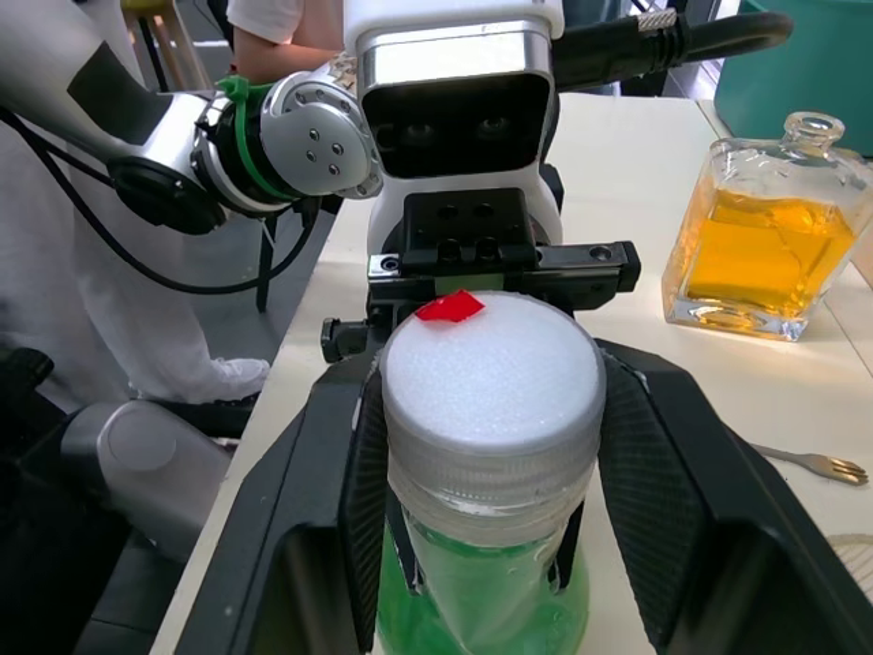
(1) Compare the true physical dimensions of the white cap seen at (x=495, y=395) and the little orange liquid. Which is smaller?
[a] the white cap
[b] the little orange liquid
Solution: a
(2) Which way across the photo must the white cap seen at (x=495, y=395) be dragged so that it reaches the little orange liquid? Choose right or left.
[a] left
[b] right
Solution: b
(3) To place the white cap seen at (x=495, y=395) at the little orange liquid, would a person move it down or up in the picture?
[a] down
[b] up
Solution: b
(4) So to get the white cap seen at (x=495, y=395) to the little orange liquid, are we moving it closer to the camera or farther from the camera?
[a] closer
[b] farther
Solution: b
